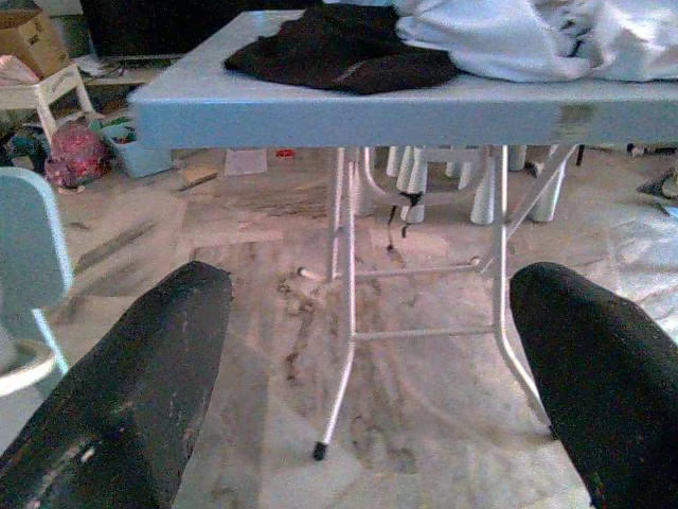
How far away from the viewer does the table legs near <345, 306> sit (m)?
about 0.915 metres
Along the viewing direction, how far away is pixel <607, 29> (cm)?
about 36.4 centimetres
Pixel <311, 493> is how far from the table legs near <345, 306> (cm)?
about 36.1 centimetres
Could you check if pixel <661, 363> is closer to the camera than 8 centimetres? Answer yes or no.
yes
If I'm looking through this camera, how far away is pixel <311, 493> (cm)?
about 81.3 centimetres
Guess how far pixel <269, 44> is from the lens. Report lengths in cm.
about 46.1 centimetres
